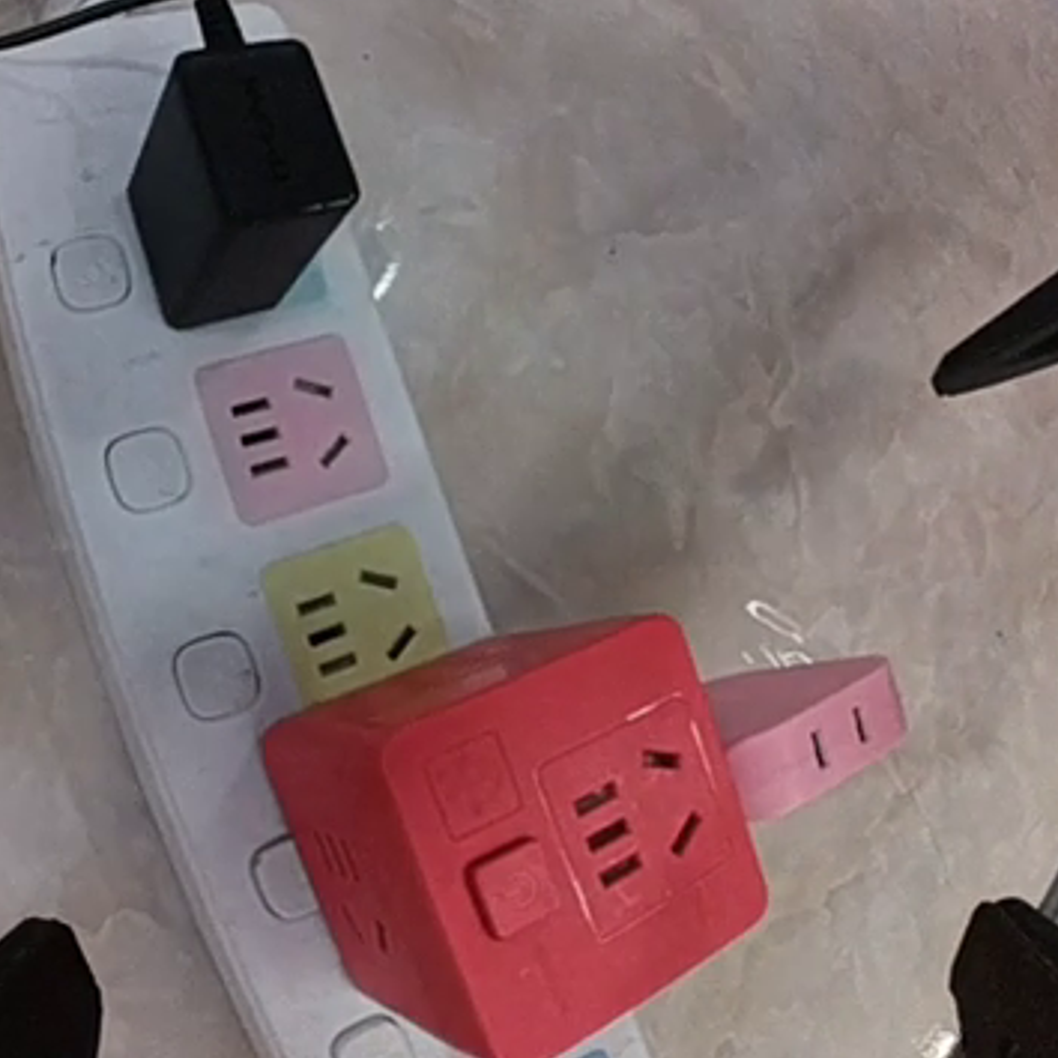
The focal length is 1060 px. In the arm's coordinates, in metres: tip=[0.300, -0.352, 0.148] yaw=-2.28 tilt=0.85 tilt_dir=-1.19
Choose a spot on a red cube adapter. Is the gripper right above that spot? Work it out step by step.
Red cube adapter: pixel (515, 814)
Going straight down, the gripper lands at: (256, 868)
Offset right in the picture ≈ 0.024 m
Offset up in the picture ≈ 0.013 m
Picture right, in the arm's axes = (cos(yaw), sin(yaw)) = (cos(-2.28), sin(-2.28)) = (-0.651, -0.759)
Picture up, in the arm's axes = (-sin(yaw), cos(yaw)) = (0.759, -0.651)
Move = offset right * picture right + offset up * picture up = 0.024 * (-0.651, -0.759) + 0.013 * (0.759, -0.651) = (-0.006, -0.027) m
Target = tip + move = (0.300, -0.352) + (-0.006, -0.027) = (0.294, -0.379) m
Distance to move = sqrt((-0.006)^2 + (-0.027)^2) = 0.028 m
Lined up (within 0.02 m)? 0.028 >= 0.02, so no
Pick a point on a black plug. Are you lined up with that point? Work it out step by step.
Black plug: pixel (243, 186)
Going straight down, the gripper lands at: (256, 868)
Offset right in the picture ≈ -0.019 m
Offset up in the picture ≈ 0.111 m
Picture right, in the arm's axes = (cos(yaw), sin(yaw)) = (cos(-2.28), sin(-2.28)) = (-0.651, -0.759)
Picture up, in the arm's axes = (-sin(yaw), cos(yaw)) = (0.759, -0.651)
Move = offset right * picture right + offset up * picture up = -0.019 * (-0.651, -0.759) + 0.111 * (0.759, -0.651) = (0.097, -0.058) m
Target = tip + move = (0.300, -0.352) + (0.097, -0.058) = (0.397, -0.410) m
Distance to move = sqrt(0.097^2 + (-0.058)^2) = 0.113 m
Lined up (within 0.02 m)? 0.113 >= 0.02, so no
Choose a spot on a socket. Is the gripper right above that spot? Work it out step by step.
Socket: pixel (357, 611)
Going straight down, the gripper lands at: (256, 868)
Offset right in the picture ≈ 0.020 m
Offset up in the picture ≈ 0.050 m
Picture right, in the arm's axes = (cos(yaw), sin(yaw)) = (cos(-2.28), sin(-2.28)) = (-0.651, -0.759)
Picture up, in the arm's axes = (-sin(yaw), cos(yaw)) = (0.759, -0.651)
Move = offset right * picture right + offset up * picture up = 0.020 * (-0.651, -0.759) + 0.050 * (0.759, -0.651) = (0.025, -0.048) m
Target = tip + move = (0.300, -0.352) + (0.025, -0.048) = (0.325, -0.400) m
Distance to move = sqrt(0.025^2 + (-0.048)^2) = 0.054 m
Lined up (within 0.02 m)? 0.054 >= 0.02, so no
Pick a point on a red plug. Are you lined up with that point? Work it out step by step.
Red plug: pixel (808, 724)
Going straight down, the gripper lands at: (256, 868)
Offset right in the picture ≈ 0.088 m
Offset up in the picture ≈ 0.025 m
Picture right, in the arm's axes = (cos(yaw), sin(yaw)) = (cos(-2.28), sin(-2.28)) = (-0.651, -0.759)
Picture up, in the arm's axes = (-sin(yaw), cos(yaw)) = (0.759, -0.651)
Move = offset right * picture right + offset up * picture up = 0.088 * (-0.651, -0.759) + 0.025 * (0.759, -0.651) = (-0.038, -0.083) m
Target = tip + move = (0.300, -0.352) + (-0.038, -0.083) = (0.262, -0.435) m
Distance to move = sqrt((-0.038)^2 + (-0.083)^2) = 0.091 m
Lined up (within 0.02 m)? 0.091 >= 0.02, so no
